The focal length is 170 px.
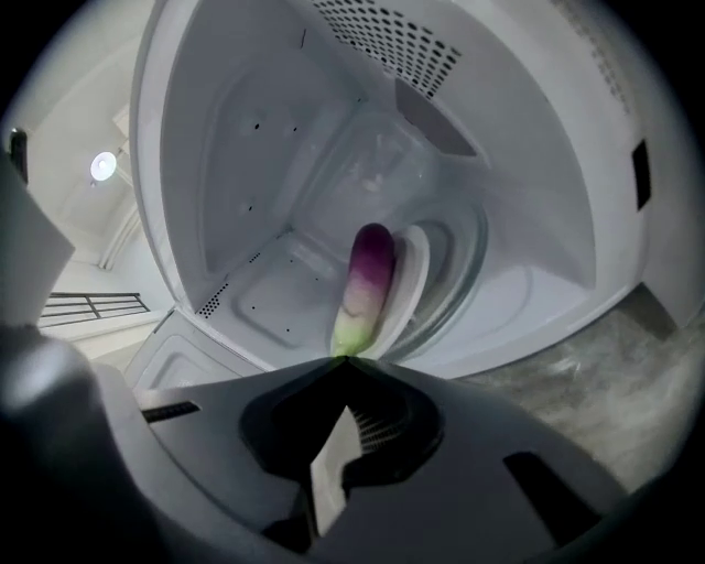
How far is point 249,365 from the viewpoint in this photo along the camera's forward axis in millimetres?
167

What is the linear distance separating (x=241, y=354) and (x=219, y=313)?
2.22 inches

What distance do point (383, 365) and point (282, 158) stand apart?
0.872 feet

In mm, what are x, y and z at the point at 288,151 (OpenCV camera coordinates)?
(-88, -177, 189)

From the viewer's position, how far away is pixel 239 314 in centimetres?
18.5

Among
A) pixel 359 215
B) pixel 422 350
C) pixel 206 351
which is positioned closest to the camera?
pixel 422 350

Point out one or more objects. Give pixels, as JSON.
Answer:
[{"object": "purple eggplant", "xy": [366, 285]}, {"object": "white plate", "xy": [413, 277]}]

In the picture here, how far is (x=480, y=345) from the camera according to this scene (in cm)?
7.4

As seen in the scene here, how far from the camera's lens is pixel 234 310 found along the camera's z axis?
0.18m

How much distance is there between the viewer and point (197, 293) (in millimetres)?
146

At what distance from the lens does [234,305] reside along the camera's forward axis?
7.28 inches

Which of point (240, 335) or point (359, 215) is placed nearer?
point (240, 335)

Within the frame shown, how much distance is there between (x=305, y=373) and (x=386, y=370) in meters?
0.04

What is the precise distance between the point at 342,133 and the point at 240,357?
0.35 meters

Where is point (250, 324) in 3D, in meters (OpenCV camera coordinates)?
(-0.128, 0.057, 0.188)

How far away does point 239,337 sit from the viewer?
0.17 meters

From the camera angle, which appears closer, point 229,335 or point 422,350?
point 422,350

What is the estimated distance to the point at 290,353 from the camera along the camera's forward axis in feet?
0.65
